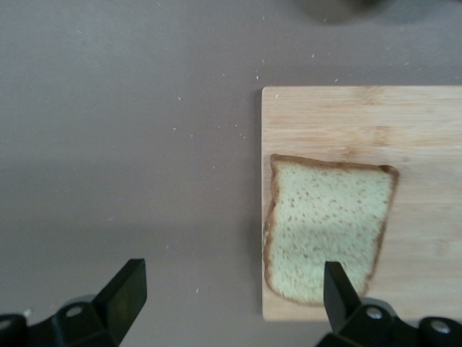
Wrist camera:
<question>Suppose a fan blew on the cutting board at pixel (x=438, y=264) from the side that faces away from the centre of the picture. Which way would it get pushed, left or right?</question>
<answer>left</answer>
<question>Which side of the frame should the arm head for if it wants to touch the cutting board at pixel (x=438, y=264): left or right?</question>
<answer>right</answer>
